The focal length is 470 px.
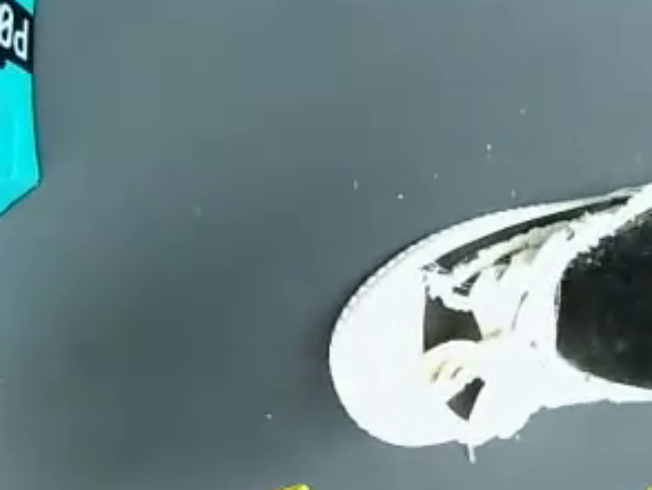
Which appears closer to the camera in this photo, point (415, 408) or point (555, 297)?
point (555, 297)

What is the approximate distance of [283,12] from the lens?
10.43 inches

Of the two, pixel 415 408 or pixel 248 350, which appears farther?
pixel 248 350

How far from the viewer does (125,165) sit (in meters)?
0.271

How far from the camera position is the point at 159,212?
0.265m

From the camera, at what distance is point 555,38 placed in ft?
0.803

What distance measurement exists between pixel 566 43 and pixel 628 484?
11.26 inches

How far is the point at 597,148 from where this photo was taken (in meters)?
0.238

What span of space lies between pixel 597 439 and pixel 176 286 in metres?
0.264

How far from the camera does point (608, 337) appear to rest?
0.137 meters

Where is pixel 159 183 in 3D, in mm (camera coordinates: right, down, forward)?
(-101, -38, 267)

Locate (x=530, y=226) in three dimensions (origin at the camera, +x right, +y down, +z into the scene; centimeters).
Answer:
(10.4, -1.2, 22.6)

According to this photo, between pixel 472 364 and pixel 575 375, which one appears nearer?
pixel 575 375

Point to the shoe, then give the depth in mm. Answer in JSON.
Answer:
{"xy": [544, 308], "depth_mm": 157}

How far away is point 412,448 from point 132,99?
0.271 meters

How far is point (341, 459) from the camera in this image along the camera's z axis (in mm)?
246

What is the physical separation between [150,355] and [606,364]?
239 mm

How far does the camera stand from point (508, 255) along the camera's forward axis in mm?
191
